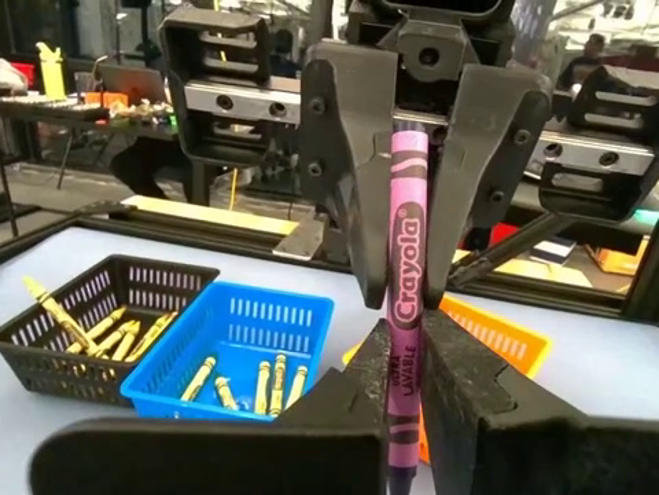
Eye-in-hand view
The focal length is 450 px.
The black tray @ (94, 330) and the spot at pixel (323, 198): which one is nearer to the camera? the spot at pixel (323, 198)
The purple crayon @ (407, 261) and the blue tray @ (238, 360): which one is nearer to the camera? the purple crayon
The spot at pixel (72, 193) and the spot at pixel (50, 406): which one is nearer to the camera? the spot at pixel (50, 406)
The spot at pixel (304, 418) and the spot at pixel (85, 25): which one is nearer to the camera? the spot at pixel (304, 418)
